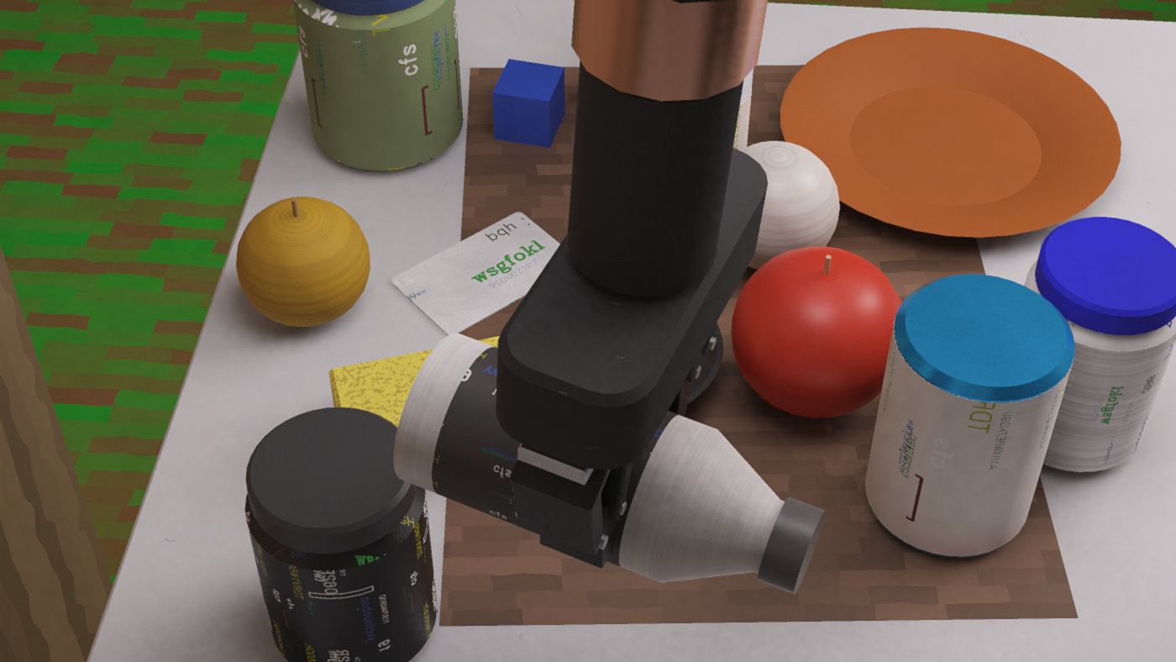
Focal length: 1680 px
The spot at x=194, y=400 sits 81 cm from the camera.
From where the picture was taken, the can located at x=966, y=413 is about 68 cm away.
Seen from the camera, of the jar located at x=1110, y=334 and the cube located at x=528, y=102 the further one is the cube.
